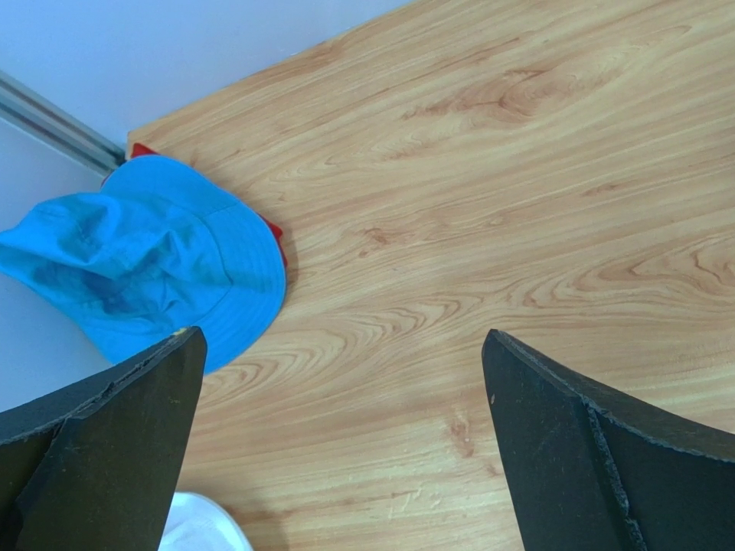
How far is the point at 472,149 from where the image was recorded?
0.44m

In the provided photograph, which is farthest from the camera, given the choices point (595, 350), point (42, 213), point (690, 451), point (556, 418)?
point (42, 213)

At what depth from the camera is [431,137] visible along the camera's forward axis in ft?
1.49

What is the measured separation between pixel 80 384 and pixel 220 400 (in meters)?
0.38

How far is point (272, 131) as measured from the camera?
1.718 ft

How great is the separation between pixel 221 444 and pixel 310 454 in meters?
0.09

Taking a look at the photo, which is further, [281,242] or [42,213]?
[281,242]

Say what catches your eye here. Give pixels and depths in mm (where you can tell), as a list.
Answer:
- bright blue hat [148, 258]: 406 mm
- round white mesh pouch [200, 525]

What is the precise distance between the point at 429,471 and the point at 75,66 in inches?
20.66

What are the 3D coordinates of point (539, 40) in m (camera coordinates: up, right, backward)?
(0.207, 0.151, -0.445)

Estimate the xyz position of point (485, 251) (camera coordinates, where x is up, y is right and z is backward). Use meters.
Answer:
(0.019, 0.095, -0.407)

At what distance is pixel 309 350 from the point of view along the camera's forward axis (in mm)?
436

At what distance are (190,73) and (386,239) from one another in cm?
30.4

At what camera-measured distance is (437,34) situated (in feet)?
1.59

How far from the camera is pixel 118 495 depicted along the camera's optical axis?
9.1 cm

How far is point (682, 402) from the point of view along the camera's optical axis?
1.088ft

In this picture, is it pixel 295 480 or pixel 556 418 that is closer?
pixel 556 418

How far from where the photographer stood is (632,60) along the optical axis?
16.16 inches
